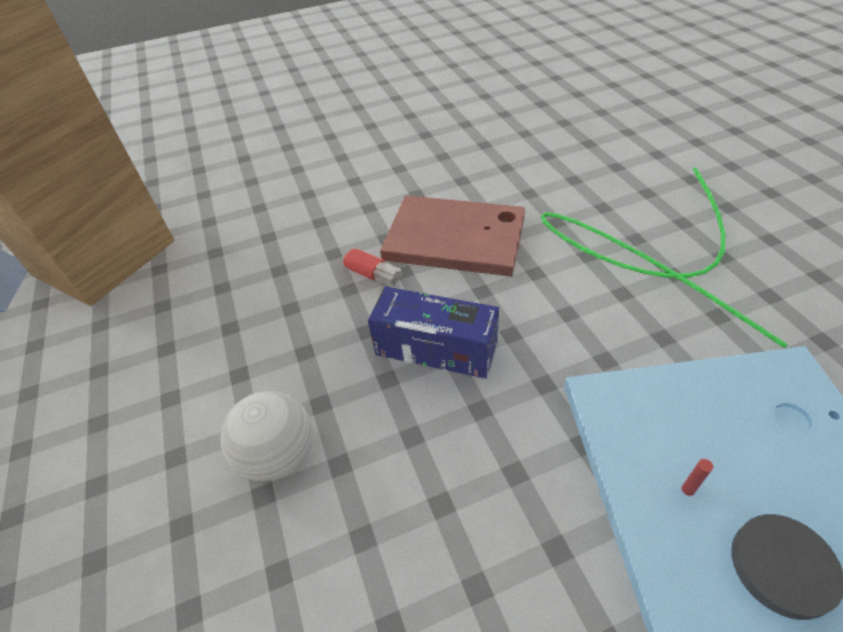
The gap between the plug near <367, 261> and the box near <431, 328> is 2.8 cm.
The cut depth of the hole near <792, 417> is 0.3 cm.
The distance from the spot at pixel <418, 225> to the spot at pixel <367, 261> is 5.0 cm.
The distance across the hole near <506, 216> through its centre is 1.3 cm.
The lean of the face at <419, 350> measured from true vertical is 0 deg.
